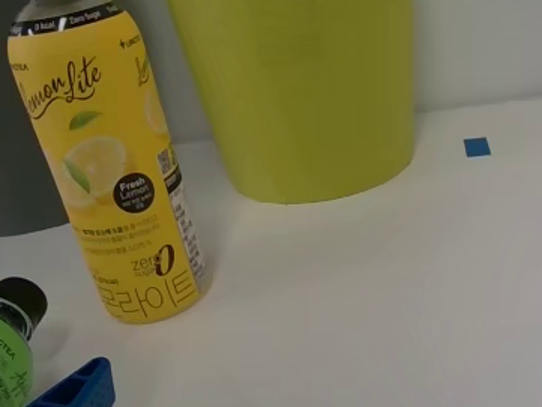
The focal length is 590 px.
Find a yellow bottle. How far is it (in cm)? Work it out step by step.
Position in the image: (105, 150)
Endpoints: (38, 140), (160, 99)
Size in the image = sqrt((160 - 38)^2 + (140 - 99)^2) = 129 px
True size ≈ 6.1 cm
Distance = focal length * true size / size in the image = 590 * 6.1 / 129 = 27.9 cm
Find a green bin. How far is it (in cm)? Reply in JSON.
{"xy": [296, 17], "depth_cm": 36.8}
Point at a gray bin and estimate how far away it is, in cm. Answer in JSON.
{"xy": [18, 152], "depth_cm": 43.0}
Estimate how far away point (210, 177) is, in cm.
51.4
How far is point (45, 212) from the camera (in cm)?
45.7
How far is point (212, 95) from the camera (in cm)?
42.3
